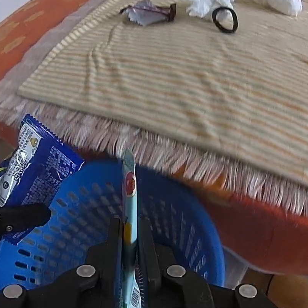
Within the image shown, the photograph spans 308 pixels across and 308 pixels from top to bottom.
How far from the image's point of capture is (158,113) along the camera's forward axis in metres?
0.212

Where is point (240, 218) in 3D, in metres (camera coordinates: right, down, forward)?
(0.077, 0.055, 0.192)

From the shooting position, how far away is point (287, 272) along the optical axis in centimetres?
25.9

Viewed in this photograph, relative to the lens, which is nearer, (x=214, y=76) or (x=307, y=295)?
(x=214, y=76)

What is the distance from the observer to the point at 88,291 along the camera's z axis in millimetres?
65

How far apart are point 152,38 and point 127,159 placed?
23.5 cm

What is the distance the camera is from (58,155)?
0.176 metres

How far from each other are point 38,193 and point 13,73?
0.269 meters

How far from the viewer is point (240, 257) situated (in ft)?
0.973

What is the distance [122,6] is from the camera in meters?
0.367

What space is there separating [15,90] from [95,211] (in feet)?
0.712

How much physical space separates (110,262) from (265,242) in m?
0.193

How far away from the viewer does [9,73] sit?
326 mm

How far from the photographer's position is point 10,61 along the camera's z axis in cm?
36.5

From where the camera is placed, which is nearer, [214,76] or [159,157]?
[159,157]

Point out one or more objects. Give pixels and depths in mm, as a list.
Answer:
- striped yellow blanket (257,82): 218 mm

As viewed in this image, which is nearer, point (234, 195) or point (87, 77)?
point (234, 195)

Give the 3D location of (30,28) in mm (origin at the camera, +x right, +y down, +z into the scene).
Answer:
(-288, -310, 452)
